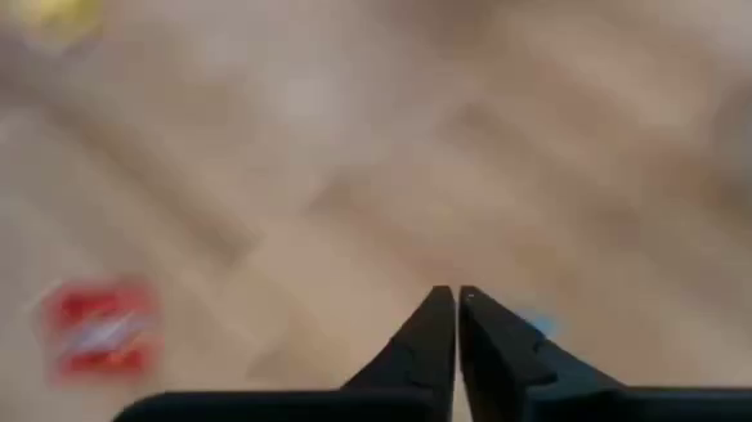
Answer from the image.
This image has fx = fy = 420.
**Q: in the gripper's frame, how should the end effector translate to align with the red candy packet at column 98, row 315 in inches? Use a full sentence.**
The sideways and vertical offset from the gripper's axis to the red candy packet at column 98, row 315 is 9.9 inches to the left and 4.4 inches down.

**fingertips to the red candy packet at column 98, row 315, forward component along the gripper's axis only in inches? Use a full sentence.**
Ignoring sideways offset, the red candy packet at column 98, row 315 is ahead of the fingertips along the gripper's axis by 6.7 inches.

